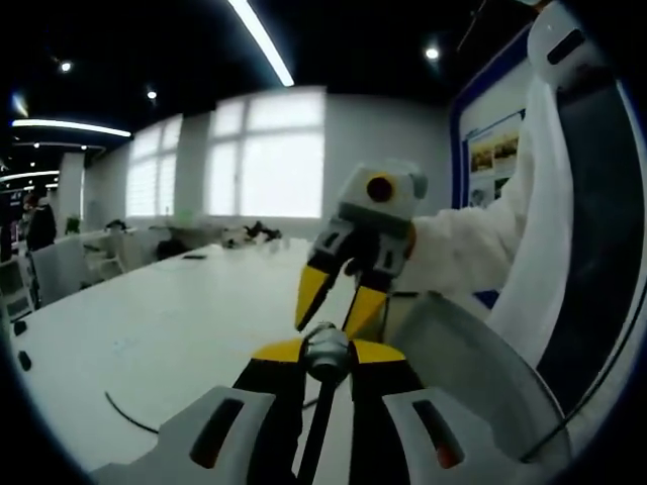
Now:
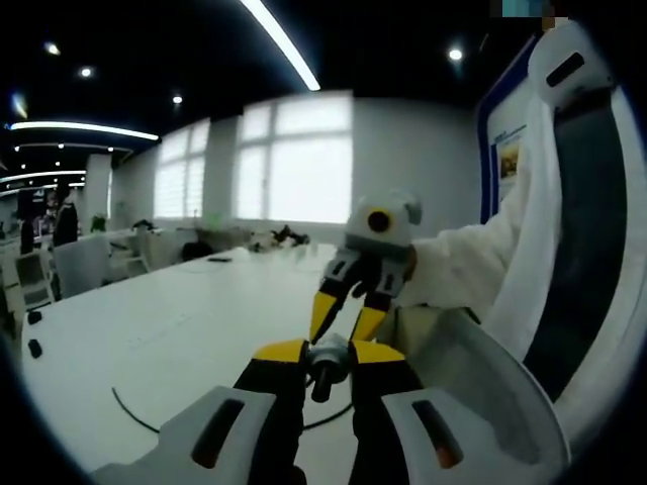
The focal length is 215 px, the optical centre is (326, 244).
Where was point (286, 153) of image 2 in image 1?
[259, 148]
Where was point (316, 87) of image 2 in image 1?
[290, 83]
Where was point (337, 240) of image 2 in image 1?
[309, 234]
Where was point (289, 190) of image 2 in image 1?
[261, 186]
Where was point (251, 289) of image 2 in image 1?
[229, 285]
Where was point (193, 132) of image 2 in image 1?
[165, 129]
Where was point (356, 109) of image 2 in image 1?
[329, 105]
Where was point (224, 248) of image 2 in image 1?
[198, 245]
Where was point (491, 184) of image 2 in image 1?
[462, 178]
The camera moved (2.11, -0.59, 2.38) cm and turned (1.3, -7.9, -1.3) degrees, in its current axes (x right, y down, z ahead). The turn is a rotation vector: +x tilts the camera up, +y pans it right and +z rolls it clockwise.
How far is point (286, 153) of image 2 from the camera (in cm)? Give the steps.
Same point in image 1: (259, 148)
Lens distortion: too large to triangulate
Estimated depth ≈ 250.7 cm
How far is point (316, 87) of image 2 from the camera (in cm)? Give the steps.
Same point in image 1: (290, 83)
Lens distortion: too large to triangulate
Estimated depth ≈ 195.1 cm
